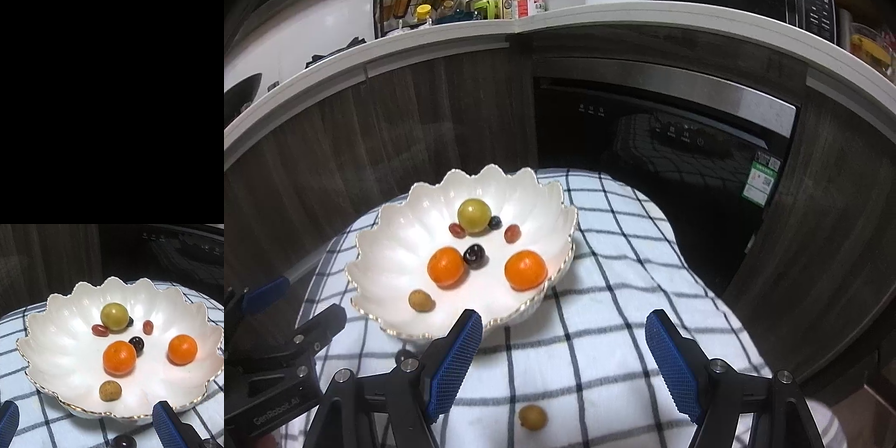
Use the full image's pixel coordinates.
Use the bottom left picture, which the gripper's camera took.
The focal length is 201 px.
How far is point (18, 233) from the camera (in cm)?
44.0
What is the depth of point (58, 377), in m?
0.26
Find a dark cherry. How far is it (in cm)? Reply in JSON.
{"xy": [123, 445], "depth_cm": 19.0}
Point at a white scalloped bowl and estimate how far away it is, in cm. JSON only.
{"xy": [54, 356], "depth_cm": 29.9}
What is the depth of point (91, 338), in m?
0.34
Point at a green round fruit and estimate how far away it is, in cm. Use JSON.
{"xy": [114, 315], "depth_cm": 31.9}
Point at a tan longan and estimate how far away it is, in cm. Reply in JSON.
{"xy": [110, 390], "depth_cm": 23.4}
